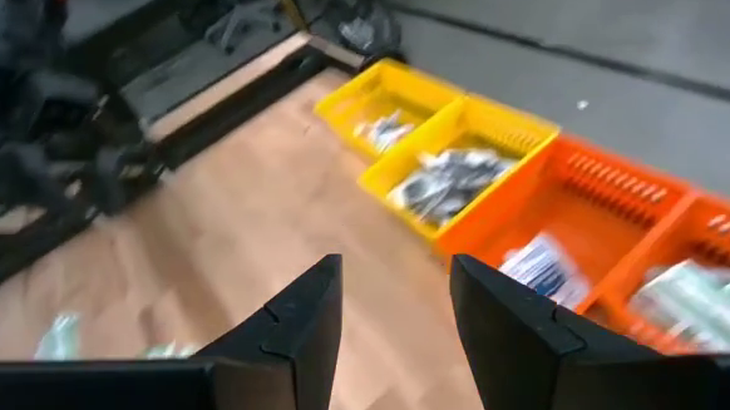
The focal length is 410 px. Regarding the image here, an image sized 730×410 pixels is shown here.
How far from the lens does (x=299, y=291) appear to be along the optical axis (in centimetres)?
8.1

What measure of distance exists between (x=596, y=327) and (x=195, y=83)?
3507 millimetres

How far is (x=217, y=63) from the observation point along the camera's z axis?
3.253 m

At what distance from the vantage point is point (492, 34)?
219.5cm

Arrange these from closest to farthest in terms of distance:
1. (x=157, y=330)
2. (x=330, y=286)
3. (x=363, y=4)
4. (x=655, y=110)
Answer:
(x=330, y=286), (x=157, y=330), (x=655, y=110), (x=363, y=4)

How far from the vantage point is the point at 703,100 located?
1.481 metres

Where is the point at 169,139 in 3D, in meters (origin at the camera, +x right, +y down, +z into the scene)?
(-0.313, -0.105, 0.648)

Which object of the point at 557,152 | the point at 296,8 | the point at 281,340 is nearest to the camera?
the point at 281,340

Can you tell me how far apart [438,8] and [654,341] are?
2.707 meters

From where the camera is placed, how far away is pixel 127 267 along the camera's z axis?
49.8 cm

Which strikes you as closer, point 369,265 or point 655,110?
point 369,265

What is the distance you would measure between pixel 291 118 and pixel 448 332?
40.8cm

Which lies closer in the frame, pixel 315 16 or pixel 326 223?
pixel 326 223

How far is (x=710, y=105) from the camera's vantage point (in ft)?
4.774

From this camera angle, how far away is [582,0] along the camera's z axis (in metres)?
2.146

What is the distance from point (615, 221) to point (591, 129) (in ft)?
4.650

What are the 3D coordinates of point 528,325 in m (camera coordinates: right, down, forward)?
(0.027, 0.020, 0.067)

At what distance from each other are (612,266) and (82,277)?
0.587m

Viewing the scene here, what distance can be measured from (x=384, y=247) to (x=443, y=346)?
115mm

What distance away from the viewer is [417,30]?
97.61 inches

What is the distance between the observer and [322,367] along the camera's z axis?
0.080 meters

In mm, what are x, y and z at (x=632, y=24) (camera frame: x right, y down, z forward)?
(1261, -851, 1891)

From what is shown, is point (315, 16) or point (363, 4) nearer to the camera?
point (363, 4)
